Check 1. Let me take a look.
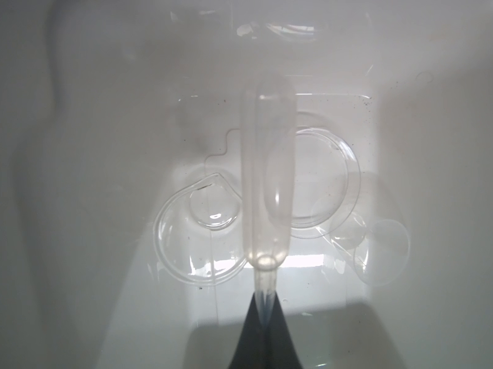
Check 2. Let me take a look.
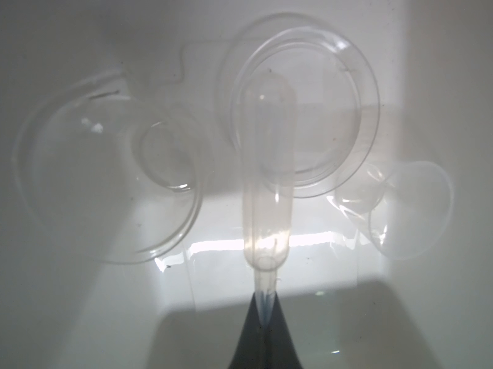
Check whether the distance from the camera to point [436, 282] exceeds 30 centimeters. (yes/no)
no
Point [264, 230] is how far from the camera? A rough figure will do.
16 centimeters
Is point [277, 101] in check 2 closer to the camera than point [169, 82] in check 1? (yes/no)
yes
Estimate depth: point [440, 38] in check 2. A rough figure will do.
11 centimeters
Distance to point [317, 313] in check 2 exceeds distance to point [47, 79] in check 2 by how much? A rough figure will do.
4 centimeters
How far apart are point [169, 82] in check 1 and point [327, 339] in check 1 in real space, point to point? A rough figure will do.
29 centimeters
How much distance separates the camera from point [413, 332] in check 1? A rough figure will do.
16 centimeters
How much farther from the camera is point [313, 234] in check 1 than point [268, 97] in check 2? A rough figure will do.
7 centimeters
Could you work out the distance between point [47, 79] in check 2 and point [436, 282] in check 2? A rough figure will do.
26 centimeters
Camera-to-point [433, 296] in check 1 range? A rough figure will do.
14 centimeters
